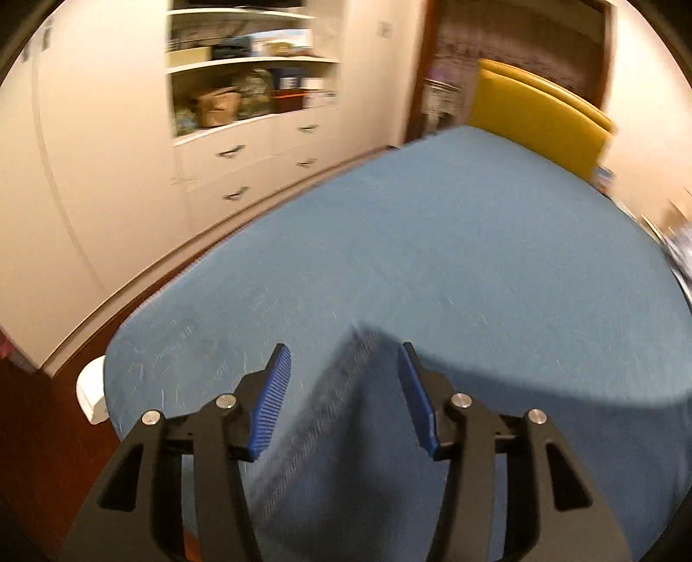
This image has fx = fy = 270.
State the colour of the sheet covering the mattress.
The sheet is blue.
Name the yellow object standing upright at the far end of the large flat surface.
It is the headboard of a bed.
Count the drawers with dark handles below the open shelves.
There are four drawers with dark handles.
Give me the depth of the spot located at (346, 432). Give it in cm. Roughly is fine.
16
